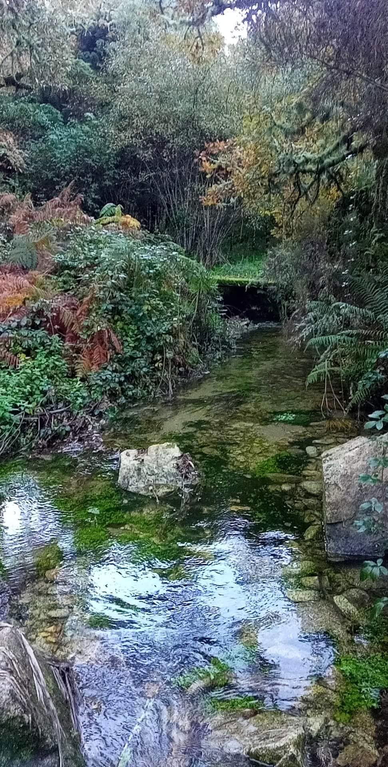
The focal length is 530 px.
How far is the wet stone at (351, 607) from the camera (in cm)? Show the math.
Endpoints: (333, 600), (369, 600)
Real size ≈ 19.7 cm
Apparent size = 369 − 333 = 36 px
Depth = focal length × real size ÷ apparent size = 530 × 19.7 ÷ 36 = 290.0 cm
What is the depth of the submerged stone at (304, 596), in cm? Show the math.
Endpoints: (286, 595), (319, 595)
Real size ≈ 18.4 cm
Apparent size = 319 − 286 = 33 px
Depth = focal length × real size ÷ apparent size = 530 × 18.4 ÷ 33 = 295.5 cm
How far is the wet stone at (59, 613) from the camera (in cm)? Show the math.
Endpoints: (47, 614), (69, 613)
Real size ≈ 12.1 cm
Apparent size = √((69 − 47)² + (614 − 613)²) = 22 px
Depth = focal length × real size ÷ apparent size = 530 × 12.1 ÷ 22 = 291.5 cm
